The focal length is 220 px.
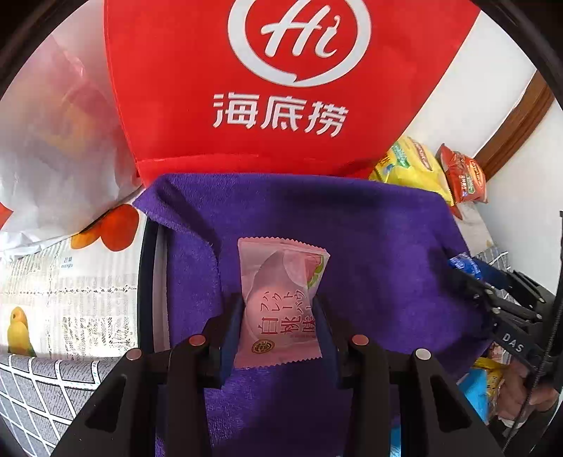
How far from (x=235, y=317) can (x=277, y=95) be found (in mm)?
132

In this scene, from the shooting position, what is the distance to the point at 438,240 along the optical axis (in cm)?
21.7

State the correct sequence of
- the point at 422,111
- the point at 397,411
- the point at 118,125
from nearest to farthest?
the point at 397,411
the point at 118,125
the point at 422,111

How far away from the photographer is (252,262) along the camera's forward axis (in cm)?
11.1

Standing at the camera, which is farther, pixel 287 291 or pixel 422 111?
pixel 422 111

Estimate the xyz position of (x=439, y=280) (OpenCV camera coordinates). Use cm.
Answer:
(18.2, 4.1, 19.1)

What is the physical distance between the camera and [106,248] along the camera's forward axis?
0.15 metres

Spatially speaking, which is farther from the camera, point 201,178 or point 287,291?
point 201,178

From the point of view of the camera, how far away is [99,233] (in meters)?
0.15

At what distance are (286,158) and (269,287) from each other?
0.11 m

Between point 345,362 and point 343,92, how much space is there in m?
0.15

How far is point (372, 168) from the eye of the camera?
19.1cm

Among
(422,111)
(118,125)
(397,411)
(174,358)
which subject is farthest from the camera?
(422,111)

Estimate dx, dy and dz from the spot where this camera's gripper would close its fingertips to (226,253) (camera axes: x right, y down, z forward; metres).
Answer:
(-0.039, -0.028, 0.031)

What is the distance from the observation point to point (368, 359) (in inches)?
2.44

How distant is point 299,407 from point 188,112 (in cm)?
21.1

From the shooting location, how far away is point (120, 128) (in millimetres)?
130

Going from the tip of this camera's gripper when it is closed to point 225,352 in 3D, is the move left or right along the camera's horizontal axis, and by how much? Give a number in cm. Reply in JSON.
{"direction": "left", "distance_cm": 1.9}

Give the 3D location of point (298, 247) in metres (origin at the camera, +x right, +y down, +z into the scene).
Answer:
(0.011, 0.002, 0.115)

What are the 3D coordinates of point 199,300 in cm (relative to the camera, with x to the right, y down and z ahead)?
(-5.3, 3.8, 13.8)

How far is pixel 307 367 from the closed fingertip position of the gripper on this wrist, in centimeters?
5.5

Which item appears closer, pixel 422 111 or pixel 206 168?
pixel 206 168

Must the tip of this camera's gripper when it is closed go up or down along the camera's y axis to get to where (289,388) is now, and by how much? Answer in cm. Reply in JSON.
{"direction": "down", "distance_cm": 6.4}

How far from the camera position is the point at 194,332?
125 mm

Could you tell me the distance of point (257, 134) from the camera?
0.14m

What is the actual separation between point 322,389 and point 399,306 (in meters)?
0.10

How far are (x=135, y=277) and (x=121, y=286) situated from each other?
15 mm
